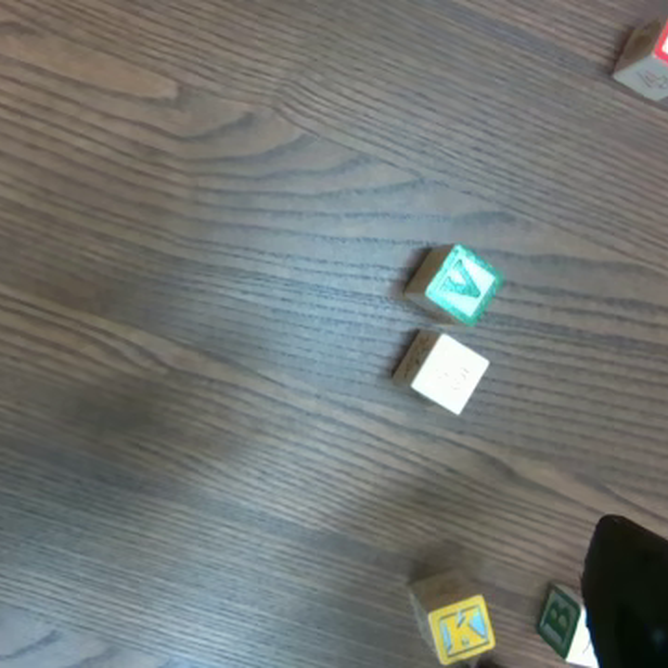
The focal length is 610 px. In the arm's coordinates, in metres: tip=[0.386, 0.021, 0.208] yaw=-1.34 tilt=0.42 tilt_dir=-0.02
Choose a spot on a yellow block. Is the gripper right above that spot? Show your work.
Yellow block: at (462, 629)
Where the gripper would land: (212, 381)
Gap right in the image ≈ 0.123 m
Gap up in the image ≈ -0.120 m
Image right, in the arm's axes = (cos(yaw), sin(yaw)) = (cos(-1.34), sin(-1.34)) = (0.229, -0.973)
Image up, in the arm's axes = (-sin(yaw), cos(yaw)) = (0.973, 0.229)
Move = gap right × image right + gap up × image up = 0.123 × (0.229, -0.973) + (-0.120) × (0.973, 0.229) = (-0.089, -0.147) m
Goal = tip + move = (0.386, 0.021) + (-0.089, -0.147) = (0.297, -0.126) m
Distance to move = √((-0.089)² + (-0.147)²) = 0.172 m
Lined up (within 0.02 m)? 0.172 ≥ 0.02, so no
